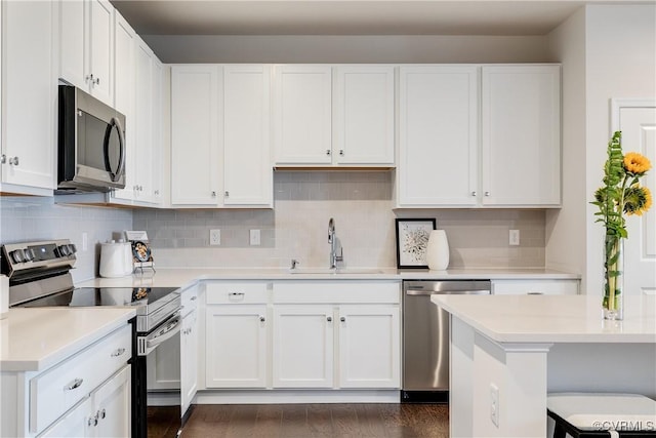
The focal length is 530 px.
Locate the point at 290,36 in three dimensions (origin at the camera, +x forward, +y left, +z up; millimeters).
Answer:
(4133, 292, 1422)

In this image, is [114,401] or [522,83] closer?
[114,401]

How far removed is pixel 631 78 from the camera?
348 centimetres

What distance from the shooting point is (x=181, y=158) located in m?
3.78

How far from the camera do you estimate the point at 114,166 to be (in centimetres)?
261

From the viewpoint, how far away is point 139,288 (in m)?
2.82

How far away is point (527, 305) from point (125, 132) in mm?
2241

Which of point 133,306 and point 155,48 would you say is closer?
point 133,306

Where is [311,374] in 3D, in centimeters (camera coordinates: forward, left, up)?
(356, 11, -105)

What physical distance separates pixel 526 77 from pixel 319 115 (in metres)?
1.51

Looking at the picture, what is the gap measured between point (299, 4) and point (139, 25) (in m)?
1.25

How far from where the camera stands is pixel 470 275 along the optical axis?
356 centimetres

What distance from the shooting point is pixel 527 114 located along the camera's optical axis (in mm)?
3801

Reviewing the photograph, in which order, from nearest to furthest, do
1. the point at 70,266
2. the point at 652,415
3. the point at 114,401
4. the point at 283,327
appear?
1. the point at 652,415
2. the point at 114,401
3. the point at 70,266
4. the point at 283,327

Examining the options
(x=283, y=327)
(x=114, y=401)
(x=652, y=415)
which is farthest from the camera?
(x=283, y=327)

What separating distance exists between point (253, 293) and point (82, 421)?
6.16ft

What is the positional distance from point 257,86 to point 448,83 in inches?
53.6

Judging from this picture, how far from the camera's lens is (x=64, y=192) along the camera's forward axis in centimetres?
256

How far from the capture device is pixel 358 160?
3783mm

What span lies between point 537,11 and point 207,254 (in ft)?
9.68

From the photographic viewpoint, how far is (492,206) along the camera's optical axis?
12.5ft

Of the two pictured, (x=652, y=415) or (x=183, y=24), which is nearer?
(x=652, y=415)

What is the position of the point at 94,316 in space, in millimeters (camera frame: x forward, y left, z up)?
(1982, 872, -364)
